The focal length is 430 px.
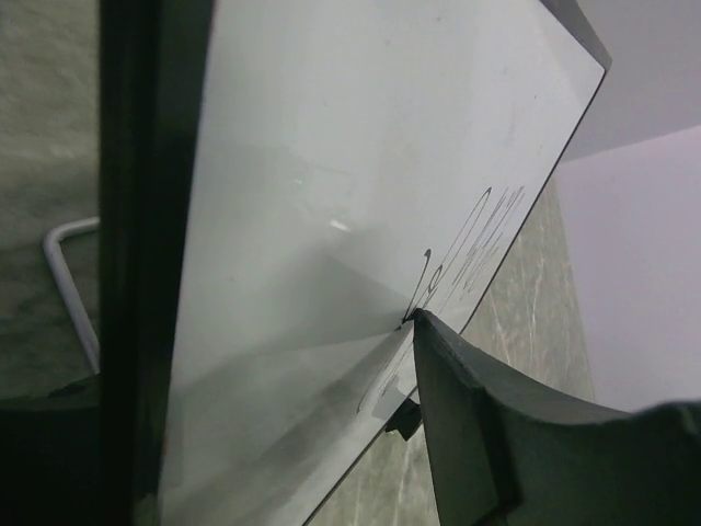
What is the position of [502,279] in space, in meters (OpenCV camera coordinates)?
(0.187, 0.017, 0.523)

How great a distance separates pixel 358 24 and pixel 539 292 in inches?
26.36

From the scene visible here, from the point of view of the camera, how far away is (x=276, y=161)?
63 mm

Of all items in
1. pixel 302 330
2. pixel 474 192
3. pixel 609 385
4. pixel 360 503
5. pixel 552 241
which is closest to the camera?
pixel 302 330

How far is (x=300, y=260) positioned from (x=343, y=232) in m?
0.012

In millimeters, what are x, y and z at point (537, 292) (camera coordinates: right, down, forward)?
(286, 39, 648)

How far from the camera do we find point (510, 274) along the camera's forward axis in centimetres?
55.5

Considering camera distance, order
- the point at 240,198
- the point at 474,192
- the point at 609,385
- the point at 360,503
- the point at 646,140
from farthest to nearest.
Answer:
the point at 609,385, the point at 646,140, the point at 360,503, the point at 474,192, the point at 240,198

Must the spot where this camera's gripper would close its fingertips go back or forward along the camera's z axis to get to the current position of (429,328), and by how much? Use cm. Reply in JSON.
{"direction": "back", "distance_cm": 2.3}

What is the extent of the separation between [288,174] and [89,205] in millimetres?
129

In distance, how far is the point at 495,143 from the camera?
132 millimetres

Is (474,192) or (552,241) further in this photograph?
(552,241)

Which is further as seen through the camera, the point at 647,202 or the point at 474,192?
the point at 647,202

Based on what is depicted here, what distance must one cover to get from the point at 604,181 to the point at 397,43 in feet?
3.284

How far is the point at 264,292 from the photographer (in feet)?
0.247

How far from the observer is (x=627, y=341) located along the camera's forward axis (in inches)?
35.39

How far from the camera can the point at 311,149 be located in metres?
0.068

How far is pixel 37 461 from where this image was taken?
0.105 ft

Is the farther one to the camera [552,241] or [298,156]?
[552,241]

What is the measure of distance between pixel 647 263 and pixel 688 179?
176 mm

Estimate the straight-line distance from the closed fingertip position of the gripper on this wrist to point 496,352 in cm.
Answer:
37.1

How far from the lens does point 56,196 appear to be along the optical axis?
151 mm

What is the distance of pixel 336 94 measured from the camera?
6.7 centimetres

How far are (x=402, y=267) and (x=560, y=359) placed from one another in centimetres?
68.6

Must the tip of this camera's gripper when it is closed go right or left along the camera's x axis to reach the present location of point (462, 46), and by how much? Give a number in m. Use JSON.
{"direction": "right", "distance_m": 0.030}

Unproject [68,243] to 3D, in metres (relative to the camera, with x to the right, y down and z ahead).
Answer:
(-0.100, -0.008, 0.152)

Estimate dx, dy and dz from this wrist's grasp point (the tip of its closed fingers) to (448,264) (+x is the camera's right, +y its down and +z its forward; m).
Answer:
(0.041, -0.018, 0.002)
